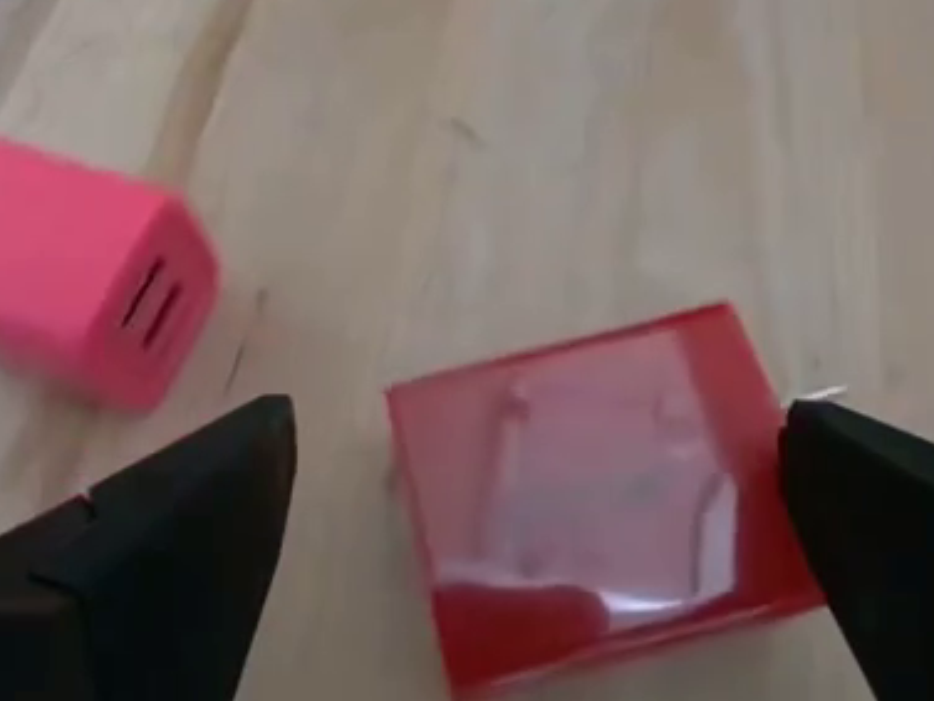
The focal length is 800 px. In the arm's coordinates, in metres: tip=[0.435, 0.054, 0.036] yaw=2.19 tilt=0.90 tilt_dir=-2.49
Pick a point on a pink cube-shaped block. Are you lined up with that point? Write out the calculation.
Pink cube-shaped block: pixel (43, 273)
Where the gripper would land if lowered straight down: (531, 431)
Offset right in the picture ≈ -0.070 m
Offset up in the picture ≈ 0.022 m
Picture right, in the arm's axes = (cos(yaw), sin(yaw)) = (cos(2.19), sin(2.19)) = (-0.580, 0.814)
Picture up, in the arm's axes = (-sin(yaw), cos(yaw)) = (-0.814, -0.580)
Move = offset right × picture right + offset up × picture up = -0.070 × (-0.580, 0.814) + 0.022 × (-0.814, -0.580) = (0.023, -0.070) m
Goal = tip + move = (0.435, 0.054) + (0.023, -0.070) = (0.458, -0.016) m
Distance to move = √(0.023² + (-0.070)²) = 0.074 m
Lined up (within 0.02 m)? 0.074 ≥ 0.02, so no
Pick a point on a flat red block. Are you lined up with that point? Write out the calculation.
Flat red block: pixel (600, 496)
Where the gripper would land if lowered straight down: (531, 431)
Offset right in the picture ≈ 0.009 m
Offset up in the picture ≈ -0.009 m
Picture right, in the arm's axes = (cos(yaw), sin(yaw)) = (cos(2.19), sin(2.19)) = (-0.580, 0.814)
Picture up, in the arm's axes = (-sin(yaw), cos(yaw)) = (-0.814, -0.580)
Move = offset right × picture right + offset up × picture up = 0.009 × (-0.580, 0.814) + (-0.009) × (-0.814, -0.580) = (0.002, 0.013) m
Goal = tip + move = (0.435, 0.054) + (0.002, 0.013) = (0.437, 0.067) m
Distance to move = √(0.002² + 0.013²) = 0.013 m
Lined up (within 0.02 m)? 0.013 < 0.02, so yes
